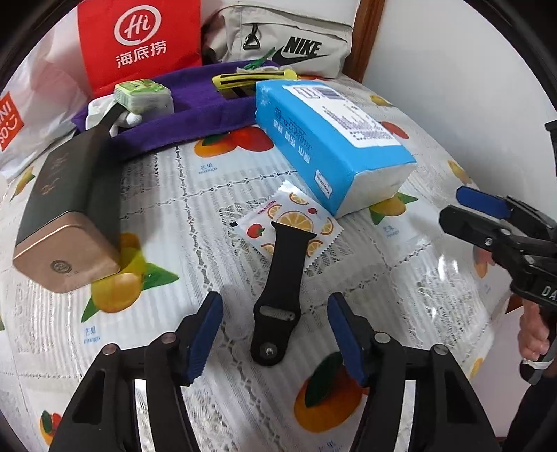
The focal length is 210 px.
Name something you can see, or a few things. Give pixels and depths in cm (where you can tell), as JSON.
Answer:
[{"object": "purple tray", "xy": [195, 111], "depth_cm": 17.4}, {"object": "red bag", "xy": [139, 41]}, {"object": "green pack", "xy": [139, 92], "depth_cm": 14.9}, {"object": "dark box", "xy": [66, 208]}, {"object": "tissue pack", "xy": [331, 146], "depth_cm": 13.1}, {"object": "grey pouch", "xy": [288, 41]}]

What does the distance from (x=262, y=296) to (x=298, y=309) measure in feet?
0.078

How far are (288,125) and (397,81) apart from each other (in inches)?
22.76

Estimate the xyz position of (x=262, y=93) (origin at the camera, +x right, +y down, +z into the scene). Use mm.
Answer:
(-13, -148, 177)

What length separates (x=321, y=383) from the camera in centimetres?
10.7

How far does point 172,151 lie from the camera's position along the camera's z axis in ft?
0.624

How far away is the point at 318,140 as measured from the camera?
0.454 feet

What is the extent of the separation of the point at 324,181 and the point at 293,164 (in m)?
0.050

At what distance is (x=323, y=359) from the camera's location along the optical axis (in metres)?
0.115

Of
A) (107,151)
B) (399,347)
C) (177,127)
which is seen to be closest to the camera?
(399,347)

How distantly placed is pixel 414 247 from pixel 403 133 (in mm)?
247

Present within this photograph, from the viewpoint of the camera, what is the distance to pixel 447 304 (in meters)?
0.141

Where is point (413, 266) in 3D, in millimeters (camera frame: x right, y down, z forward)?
(118, 21, 154)

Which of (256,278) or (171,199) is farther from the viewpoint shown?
(171,199)

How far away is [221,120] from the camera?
196 millimetres

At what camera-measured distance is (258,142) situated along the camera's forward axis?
209mm

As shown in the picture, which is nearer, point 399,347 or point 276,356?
point 399,347

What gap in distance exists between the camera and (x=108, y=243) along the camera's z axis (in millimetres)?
108
